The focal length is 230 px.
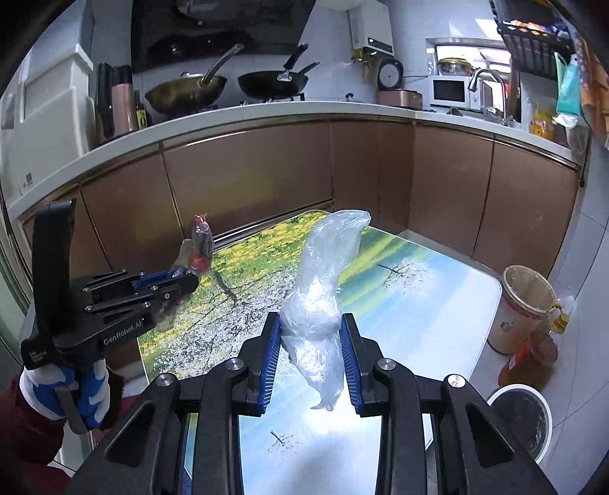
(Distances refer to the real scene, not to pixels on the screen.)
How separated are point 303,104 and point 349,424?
810mm

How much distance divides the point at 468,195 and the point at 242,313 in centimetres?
112.2

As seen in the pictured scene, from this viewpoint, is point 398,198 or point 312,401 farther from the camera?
point 398,198

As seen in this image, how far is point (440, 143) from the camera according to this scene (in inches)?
36.94

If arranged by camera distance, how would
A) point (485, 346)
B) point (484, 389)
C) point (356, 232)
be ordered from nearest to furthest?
point (356, 232) → point (484, 389) → point (485, 346)

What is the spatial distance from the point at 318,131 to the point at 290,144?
0.12 meters

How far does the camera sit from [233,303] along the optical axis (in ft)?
1.32

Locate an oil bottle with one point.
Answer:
(533,358)

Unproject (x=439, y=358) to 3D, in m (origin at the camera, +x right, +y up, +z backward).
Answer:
(0.177, -0.136, -0.267)

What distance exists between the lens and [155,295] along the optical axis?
15.3 cm

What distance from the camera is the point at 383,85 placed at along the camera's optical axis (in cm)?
129.5

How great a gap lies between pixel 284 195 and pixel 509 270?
892 millimetres

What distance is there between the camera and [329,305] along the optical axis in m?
0.11

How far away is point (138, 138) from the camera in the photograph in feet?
1.37

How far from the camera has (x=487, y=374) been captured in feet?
1.96

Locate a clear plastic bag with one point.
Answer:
(327, 274)

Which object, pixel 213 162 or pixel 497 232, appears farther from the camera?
pixel 497 232

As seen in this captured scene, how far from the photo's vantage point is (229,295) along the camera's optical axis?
1.378 feet

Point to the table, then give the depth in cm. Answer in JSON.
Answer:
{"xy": [438, 305], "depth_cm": 35.0}

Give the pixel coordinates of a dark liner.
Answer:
(522, 423)

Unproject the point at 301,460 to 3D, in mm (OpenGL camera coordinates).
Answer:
(-9, -213, -181)
